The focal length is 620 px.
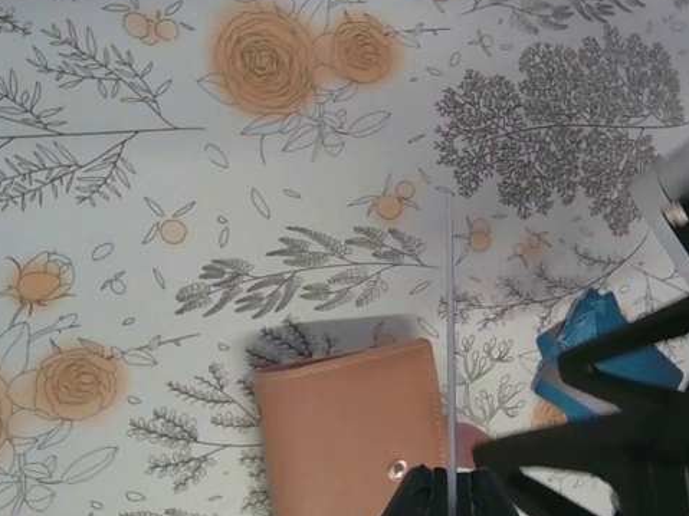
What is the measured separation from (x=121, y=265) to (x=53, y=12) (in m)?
0.092

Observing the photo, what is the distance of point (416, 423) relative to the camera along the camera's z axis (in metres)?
0.269

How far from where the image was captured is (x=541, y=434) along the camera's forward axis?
0.184m

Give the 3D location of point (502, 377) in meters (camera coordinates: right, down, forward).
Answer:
(0.077, 0.058, 0.292)

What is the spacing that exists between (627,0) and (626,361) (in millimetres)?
190

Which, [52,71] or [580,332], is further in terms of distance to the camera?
[580,332]

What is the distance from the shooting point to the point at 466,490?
3.27 inches

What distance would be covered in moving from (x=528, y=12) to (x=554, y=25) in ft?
0.052

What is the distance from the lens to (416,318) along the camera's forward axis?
27.9 centimetres

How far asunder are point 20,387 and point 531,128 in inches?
9.40

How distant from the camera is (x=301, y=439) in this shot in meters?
0.247

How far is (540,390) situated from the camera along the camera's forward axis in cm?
29.7

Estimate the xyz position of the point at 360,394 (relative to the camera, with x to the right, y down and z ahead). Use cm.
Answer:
(0.7, 5.6, 25.6)

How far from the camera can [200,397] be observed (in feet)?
0.836

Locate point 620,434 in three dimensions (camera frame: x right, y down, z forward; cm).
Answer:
(7.4, 4.8, 15.7)

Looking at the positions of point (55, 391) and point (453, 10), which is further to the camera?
point (453, 10)

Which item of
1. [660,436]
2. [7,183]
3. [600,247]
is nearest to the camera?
[660,436]

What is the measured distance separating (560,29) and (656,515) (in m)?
0.237

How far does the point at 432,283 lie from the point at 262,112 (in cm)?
10.3

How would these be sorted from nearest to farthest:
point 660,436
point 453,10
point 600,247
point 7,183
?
point 660,436 < point 7,183 < point 453,10 < point 600,247

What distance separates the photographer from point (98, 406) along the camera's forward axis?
24.5 cm

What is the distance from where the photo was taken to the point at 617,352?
238mm

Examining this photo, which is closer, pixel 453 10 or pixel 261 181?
pixel 261 181
